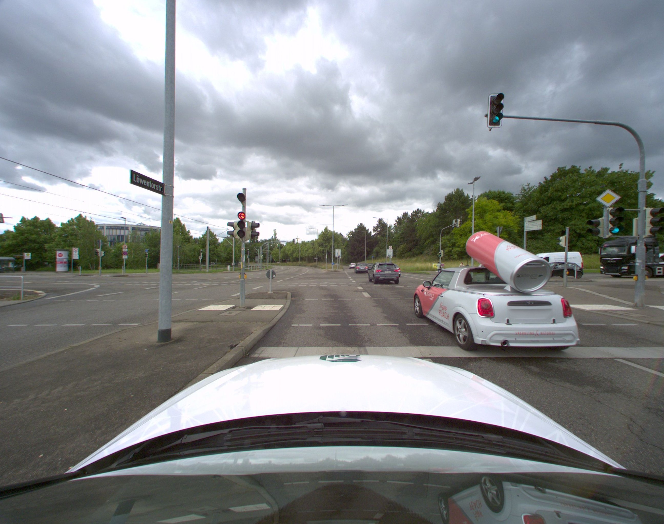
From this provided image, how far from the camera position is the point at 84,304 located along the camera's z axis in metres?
9.33

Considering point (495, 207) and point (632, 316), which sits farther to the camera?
point (495, 207)

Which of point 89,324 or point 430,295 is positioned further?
point 89,324

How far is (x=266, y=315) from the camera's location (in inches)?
276

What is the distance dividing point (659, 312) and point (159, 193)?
12.7 metres

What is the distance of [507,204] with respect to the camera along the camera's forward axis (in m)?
56.1

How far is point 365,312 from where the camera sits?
7409 millimetres

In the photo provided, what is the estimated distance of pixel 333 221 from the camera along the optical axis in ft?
141

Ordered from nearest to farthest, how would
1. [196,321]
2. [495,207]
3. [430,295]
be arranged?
[430,295] → [196,321] → [495,207]

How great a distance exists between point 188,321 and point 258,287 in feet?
28.0

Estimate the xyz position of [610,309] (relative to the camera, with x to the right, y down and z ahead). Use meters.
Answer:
(8.22, 1.46, 7.45)

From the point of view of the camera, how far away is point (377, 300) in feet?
31.4

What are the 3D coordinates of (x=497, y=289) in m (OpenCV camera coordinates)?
(2.71, 0.48, 4.18)

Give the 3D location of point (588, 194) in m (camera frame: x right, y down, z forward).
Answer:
(40.78, -10.64, 40.24)

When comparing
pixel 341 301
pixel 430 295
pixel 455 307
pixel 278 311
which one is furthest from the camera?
pixel 341 301

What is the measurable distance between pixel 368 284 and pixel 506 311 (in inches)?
527

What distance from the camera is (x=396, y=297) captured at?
10.4 metres

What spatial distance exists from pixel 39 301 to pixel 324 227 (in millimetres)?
54363

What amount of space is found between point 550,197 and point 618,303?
5083 centimetres

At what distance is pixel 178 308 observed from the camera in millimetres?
8189

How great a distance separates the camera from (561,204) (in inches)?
1697

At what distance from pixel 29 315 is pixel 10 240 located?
74.8 metres

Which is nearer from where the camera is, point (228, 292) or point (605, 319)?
point (605, 319)
